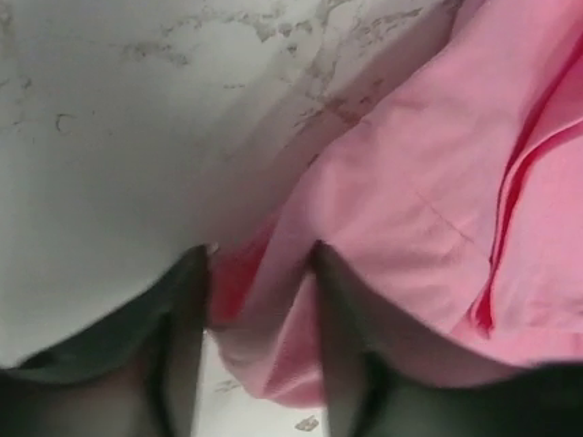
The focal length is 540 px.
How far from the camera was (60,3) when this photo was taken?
0.359ft

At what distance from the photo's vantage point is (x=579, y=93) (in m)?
0.178

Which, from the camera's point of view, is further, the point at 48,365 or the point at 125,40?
the point at 125,40

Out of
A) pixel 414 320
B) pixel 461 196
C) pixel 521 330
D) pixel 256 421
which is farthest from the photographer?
pixel 521 330

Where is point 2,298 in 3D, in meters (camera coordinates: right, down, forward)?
(-0.071, 0.020, 0.127)

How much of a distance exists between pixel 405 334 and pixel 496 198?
0.108 meters

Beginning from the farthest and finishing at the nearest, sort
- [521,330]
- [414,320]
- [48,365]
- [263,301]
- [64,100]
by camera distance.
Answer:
1. [521,330]
2. [263,301]
3. [64,100]
4. [414,320]
5. [48,365]

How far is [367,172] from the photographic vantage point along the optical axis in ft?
0.482

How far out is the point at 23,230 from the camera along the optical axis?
12.3 centimetres

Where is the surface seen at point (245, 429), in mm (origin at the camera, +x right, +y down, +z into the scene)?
(-16, 74, 190)

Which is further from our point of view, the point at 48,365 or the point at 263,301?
the point at 263,301

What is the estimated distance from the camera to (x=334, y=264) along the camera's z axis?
127mm

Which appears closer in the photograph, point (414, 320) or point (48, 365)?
point (48, 365)

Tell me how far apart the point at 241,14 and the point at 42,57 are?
1.94 inches

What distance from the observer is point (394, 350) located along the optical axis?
3.12 inches

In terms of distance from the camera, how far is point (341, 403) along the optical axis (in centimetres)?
10.1

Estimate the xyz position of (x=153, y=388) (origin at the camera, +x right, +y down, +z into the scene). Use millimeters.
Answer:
(-21, 25, 79)

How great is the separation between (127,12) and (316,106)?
6.0cm

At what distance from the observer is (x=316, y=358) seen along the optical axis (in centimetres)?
14.5

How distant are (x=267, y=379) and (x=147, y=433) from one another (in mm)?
72

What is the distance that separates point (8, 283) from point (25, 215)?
0.018m

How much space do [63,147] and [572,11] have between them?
0.162 m

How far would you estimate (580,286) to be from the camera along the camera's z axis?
0.229 m
